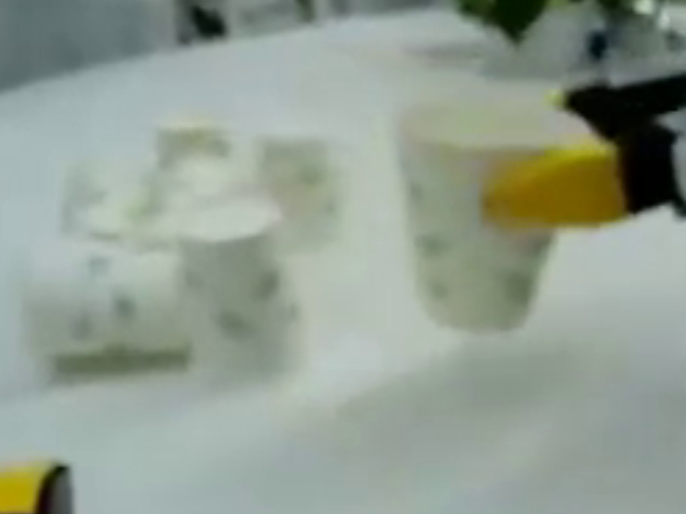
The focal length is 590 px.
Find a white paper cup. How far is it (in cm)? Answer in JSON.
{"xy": [301, 179], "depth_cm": 38.2}
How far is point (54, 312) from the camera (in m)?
0.268
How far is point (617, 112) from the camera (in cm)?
24.6
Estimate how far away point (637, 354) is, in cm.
30.0
